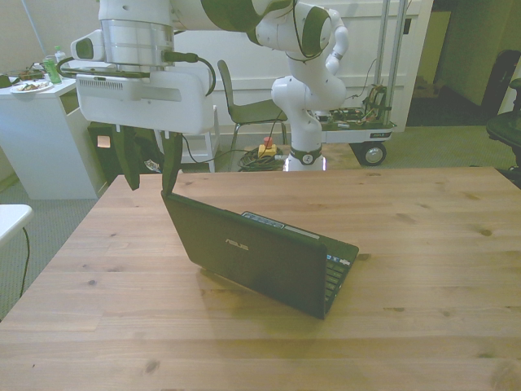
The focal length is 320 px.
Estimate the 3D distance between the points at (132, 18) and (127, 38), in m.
0.02
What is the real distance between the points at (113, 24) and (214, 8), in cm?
12.0
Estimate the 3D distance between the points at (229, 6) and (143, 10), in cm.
10.1
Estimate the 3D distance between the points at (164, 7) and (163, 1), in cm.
0.7
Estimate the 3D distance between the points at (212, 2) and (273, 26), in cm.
39.7
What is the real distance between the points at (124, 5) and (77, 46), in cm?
9.4
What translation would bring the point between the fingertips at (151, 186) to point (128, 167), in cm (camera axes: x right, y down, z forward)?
-3.1, -2.7, -0.8
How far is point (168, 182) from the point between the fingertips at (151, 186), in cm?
4.5
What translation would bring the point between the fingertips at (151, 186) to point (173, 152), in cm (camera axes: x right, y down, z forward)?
4.7, -4.4, -4.5
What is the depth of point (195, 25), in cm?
43.8
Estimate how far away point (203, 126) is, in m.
0.40
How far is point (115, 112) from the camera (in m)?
0.43
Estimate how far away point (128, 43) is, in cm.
36.6
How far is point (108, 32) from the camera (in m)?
0.37
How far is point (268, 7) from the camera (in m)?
0.45
